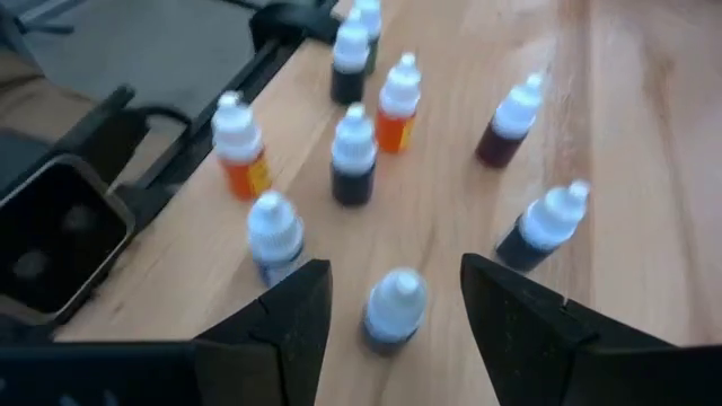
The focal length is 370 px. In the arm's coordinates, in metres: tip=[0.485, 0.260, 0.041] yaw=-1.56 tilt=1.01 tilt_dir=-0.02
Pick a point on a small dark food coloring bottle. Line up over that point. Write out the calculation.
Small dark food coloring bottle: at (545, 226)
Spot straight below the gripper: (398, 266)
Error right in the picture ≈ 0.055 m
Error up in the picture ≈ 0.021 m
Picture right, in the arm's axes = (cos(yaw), sin(yaw)) = (cos(-1.56), sin(-1.56)) = (0.011, -1.000)
Picture up, in the arm's axes = (-sin(yaw), cos(yaw)) = (1.000, 0.011)
Move = error right × picture right + error up × picture up = 0.055 × (0.011, -1.000) + 0.021 × (1.000, 0.011) = (0.022, -0.055) m
Goal = tip + move = (0.485, 0.260) + (0.022, -0.055) = (0.507, 0.205) m
Length of the move = √(0.022² + (-0.055)²) = 0.059 m
Lined up before moving (within 0.02 m)? 0.059 ≥ 0.02, so no
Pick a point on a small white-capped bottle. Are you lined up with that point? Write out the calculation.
Small white-capped bottle: at (274, 221)
Spot straight below the gripper: (398, 266)
Error right in the picture ≈ -0.038 m
Error up in the picture ≈ 0.011 m
Picture right, in the arm's axes = (cos(yaw), sin(yaw)) = (cos(-1.56), sin(-1.56)) = (0.011, -1.000)
Picture up, in the arm's axes = (-sin(yaw), cos(yaw)) = (1.000, 0.011)
Move = error right × picture right + error up × picture up = -0.038 × (0.011, -1.000) + 0.011 × (1.000, 0.011) = (0.011, 0.038) m
Goal = tip + move = (0.485, 0.260) + (0.011, 0.038) = (0.496, 0.298) m
Length of the move = √(0.011² + 0.038²) = 0.040 m
Lined up (within 0.02 m)? 0.040 ≥ 0.02, so no
